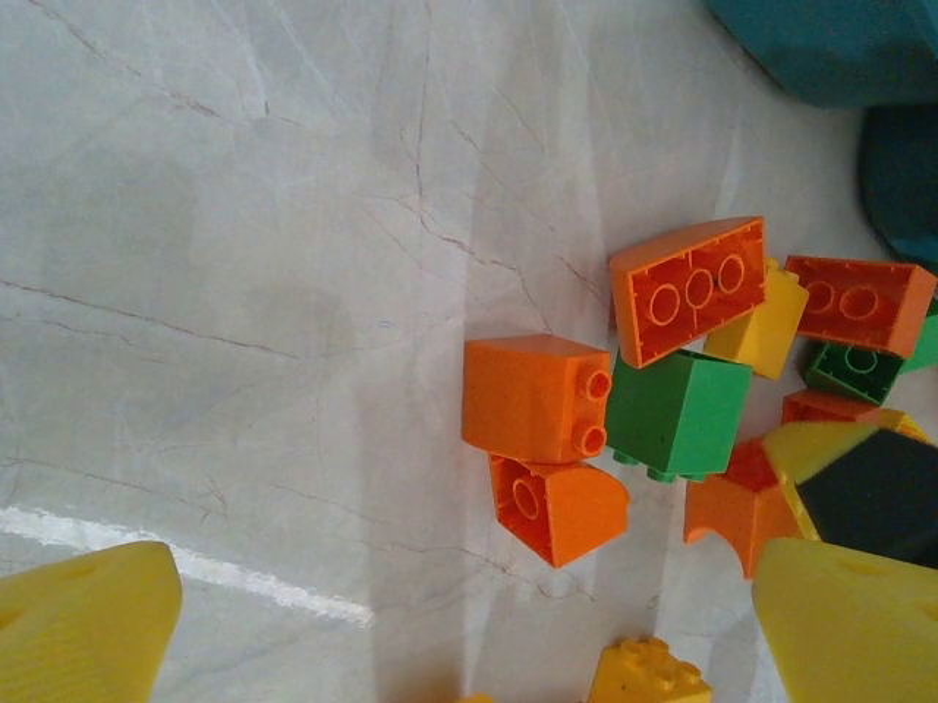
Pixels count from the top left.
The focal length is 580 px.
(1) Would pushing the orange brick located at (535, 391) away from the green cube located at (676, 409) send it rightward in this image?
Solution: No
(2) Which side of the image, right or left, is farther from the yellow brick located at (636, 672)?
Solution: Left
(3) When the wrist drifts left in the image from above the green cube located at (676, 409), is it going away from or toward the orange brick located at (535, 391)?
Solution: Toward
